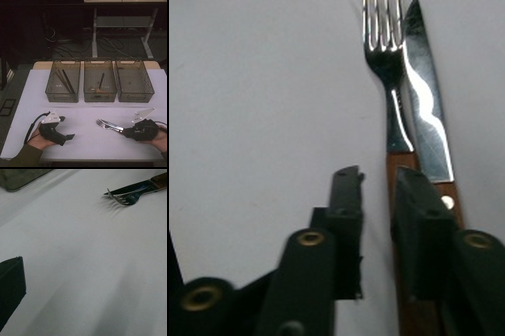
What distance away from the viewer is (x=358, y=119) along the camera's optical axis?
15.2 centimetres

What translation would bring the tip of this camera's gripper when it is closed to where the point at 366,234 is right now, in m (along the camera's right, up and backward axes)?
(0.001, -0.020, -0.020)

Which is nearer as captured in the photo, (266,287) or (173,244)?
(266,287)

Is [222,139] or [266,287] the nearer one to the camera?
[266,287]

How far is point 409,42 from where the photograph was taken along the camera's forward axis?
0.163 meters

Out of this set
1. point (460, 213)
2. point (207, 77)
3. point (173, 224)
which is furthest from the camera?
point (207, 77)

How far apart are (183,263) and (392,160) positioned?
0.350ft

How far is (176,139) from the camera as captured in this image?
164mm

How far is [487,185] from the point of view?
0.132 meters

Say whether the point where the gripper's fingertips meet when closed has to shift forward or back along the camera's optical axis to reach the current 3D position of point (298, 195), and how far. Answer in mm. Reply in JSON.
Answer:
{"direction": "forward", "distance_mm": 31}

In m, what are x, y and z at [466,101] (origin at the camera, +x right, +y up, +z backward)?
(0.064, 0.033, -0.147)

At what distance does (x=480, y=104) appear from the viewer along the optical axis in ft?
0.476

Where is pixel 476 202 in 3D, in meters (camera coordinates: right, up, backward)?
(0.061, -0.015, -0.130)

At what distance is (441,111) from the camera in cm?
14.7

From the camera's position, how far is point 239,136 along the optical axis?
0.520ft

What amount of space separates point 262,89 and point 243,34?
0.042 m

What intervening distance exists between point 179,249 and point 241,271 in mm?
32

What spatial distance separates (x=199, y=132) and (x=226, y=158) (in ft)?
0.079

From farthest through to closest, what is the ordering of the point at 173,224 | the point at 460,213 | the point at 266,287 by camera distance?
the point at 173,224 > the point at 460,213 > the point at 266,287

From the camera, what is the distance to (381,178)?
0.459ft

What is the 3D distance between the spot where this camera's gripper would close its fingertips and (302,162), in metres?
0.048

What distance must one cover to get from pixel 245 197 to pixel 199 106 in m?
0.062

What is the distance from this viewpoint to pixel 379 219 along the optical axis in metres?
0.134

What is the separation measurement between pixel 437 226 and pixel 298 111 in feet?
0.351

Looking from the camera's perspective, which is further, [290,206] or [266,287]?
[290,206]

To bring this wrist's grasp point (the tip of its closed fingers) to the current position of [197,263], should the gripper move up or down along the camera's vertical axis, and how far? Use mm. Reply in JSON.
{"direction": "down", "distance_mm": 35}

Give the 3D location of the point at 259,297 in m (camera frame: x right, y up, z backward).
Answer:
(-0.016, -0.028, -0.065)
